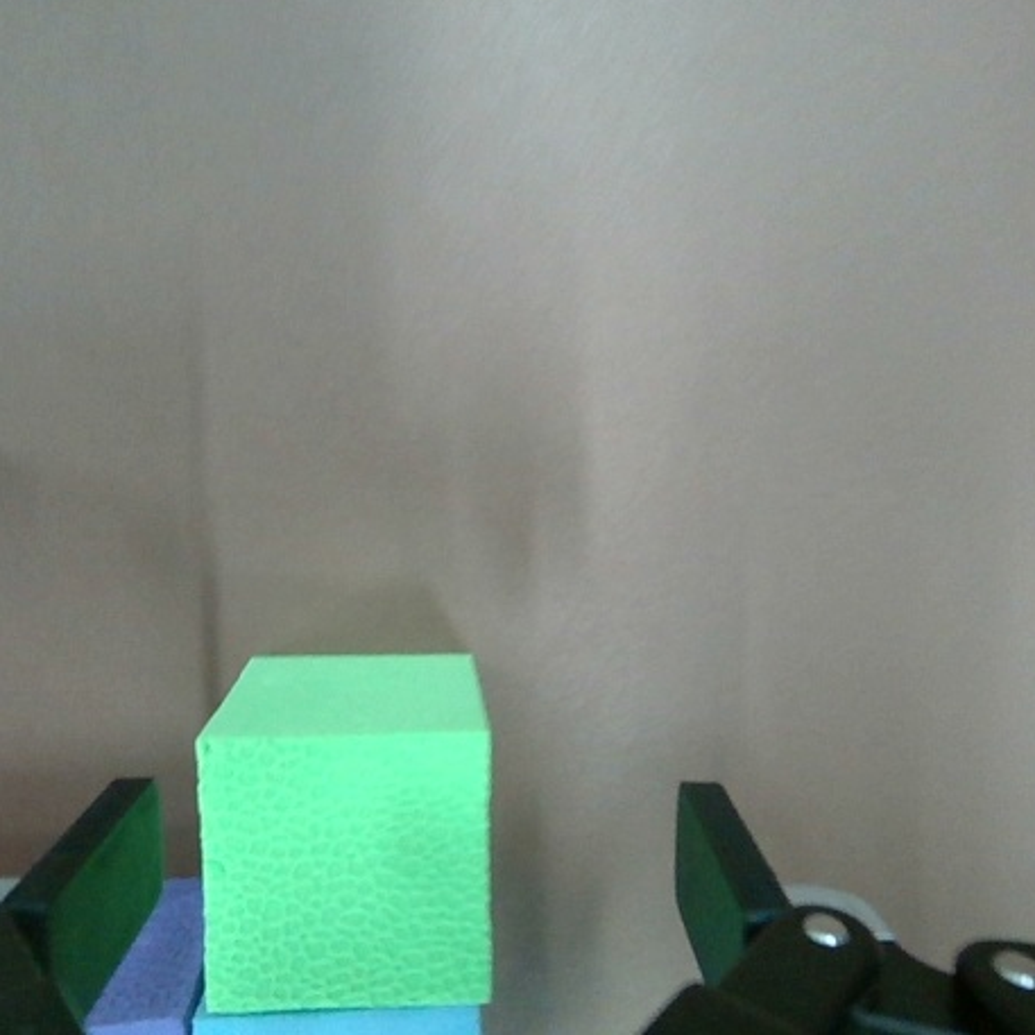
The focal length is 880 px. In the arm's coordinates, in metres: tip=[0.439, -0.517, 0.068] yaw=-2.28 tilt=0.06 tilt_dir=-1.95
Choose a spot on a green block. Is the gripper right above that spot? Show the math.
Green block: pixel (343, 764)
Where the gripper would land: (418, 825)
Gap right in the image ≈ -0.013 m
Gap up in the image ≈ 0.012 m
Image right, in the arm's axes = (cos(yaw), sin(yaw)) = (cos(-2.28), sin(-2.28)) = (-0.651, -0.759)
Image up, in the arm's axes = (-sin(yaw), cos(yaw)) = (0.759, -0.651)
Move = gap right × image right + gap up × image up = -0.013 × (-0.651, -0.759) + 0.012 × (0.759, -0.651) = (0.018, 0.002) m
New position = tip + move = (0.439, -0.517) + (0.018, 0.002) = (0.457, -0.515) m
Distance to move = √(0.018² + 0.002²) = 0.018 m
Lined up (within 0.02 m)? 0.018 < 0.02, so yes
